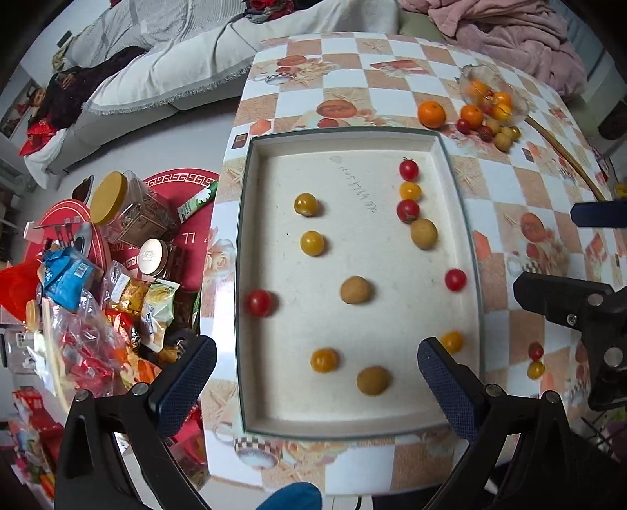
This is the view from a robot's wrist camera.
**Please tell me the depth of the spot at pixel column 173, row 84 as seen from the camera. Report lengths in inches. Number only.**
26.0

**Please tell me the depth of the spot at pixel column 301, row 145 as seen from the camera. Report lengths in inches. Number only.**
9.6

**Please tell me the depth of the spot at pixel column 446, row 324 as seen from the camera. Report lengths in inches. Number only.**
7.9

**Please tell me the depth of the tray at column 352, row 425 as seen from the camera. Report lengths in inches. Number only.**
7.1

**Please tell me the depth of the spot at pixel column 479, row 371 as seen from the camera. Report lengths in inches. Number only.**
6.4

**Please tell me the depth of the spot at pixel column 517, row 240 as seen from the camera. Report lengths in inches. Number only.**
8.3

**Along the viewing direction, how far away is the spot at pixel column 324, row 459, in inches? Number only.**
7.1

